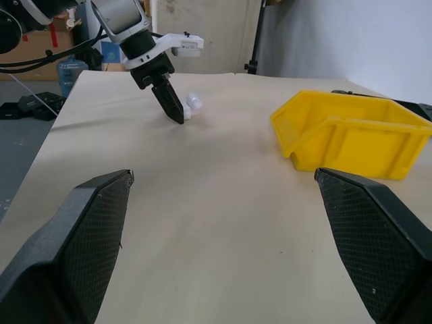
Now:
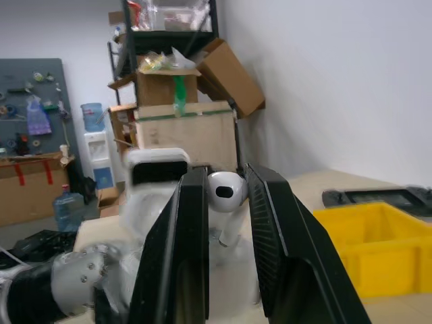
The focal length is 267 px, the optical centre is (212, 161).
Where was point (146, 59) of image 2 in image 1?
out of view
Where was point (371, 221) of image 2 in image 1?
[371, 115]
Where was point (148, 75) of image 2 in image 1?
out of view
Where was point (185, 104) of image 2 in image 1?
out of view
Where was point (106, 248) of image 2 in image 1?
moved
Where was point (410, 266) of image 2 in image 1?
[391, 152]
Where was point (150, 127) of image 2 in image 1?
out of view
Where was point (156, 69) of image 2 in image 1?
out of view
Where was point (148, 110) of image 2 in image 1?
out of view
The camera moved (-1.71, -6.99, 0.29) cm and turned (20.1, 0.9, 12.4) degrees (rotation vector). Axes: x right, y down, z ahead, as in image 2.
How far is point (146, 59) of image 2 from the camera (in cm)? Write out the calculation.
Same point in image 1: out of view, so can't triangulate
Depth ~ 108.1 cm
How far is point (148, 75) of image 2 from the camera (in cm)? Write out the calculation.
Same point in image 1: out of view, so can't triangulate
Depth ~ 104.5 cm
